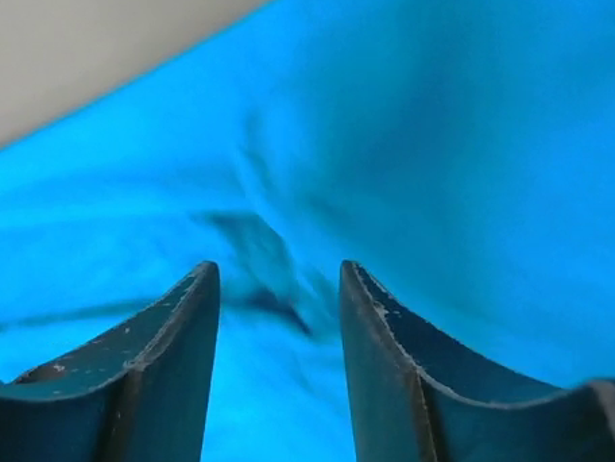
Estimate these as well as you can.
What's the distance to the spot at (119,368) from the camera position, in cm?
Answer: about 7.6cm
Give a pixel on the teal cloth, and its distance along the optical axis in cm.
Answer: (467,141), 15.8cm
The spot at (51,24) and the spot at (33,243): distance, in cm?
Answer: about 10.9cm
